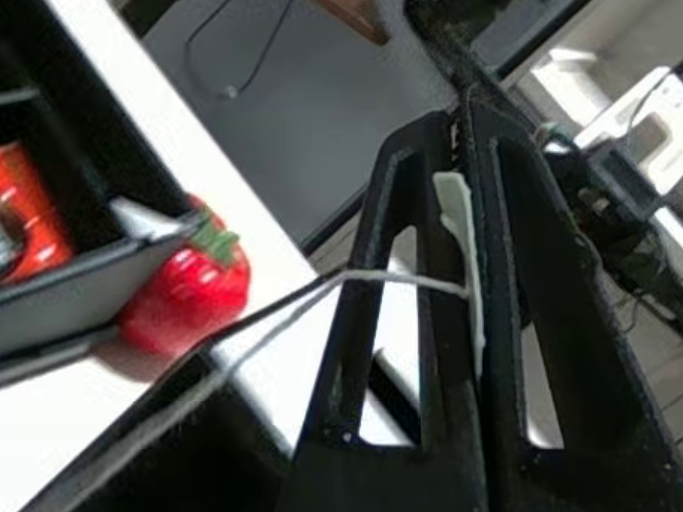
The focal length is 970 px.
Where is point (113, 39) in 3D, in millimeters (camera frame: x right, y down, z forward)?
(-156, -149, 664)

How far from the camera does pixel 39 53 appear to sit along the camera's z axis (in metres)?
0.436

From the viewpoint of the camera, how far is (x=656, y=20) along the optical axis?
2026mm

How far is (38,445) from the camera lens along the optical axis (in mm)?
396

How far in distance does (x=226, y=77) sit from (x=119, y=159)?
4.951 feet

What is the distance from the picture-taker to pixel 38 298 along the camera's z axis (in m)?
0.368

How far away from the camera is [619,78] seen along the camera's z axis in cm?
204.9

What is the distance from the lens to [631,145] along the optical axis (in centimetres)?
140.9

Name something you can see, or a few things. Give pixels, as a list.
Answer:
- string [313, 292]

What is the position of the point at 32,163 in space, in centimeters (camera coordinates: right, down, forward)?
(-12.9, -3.9, 40.9)

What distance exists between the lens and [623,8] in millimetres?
1750

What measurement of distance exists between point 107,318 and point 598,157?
0.959 metres

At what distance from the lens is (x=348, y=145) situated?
180.0 cm
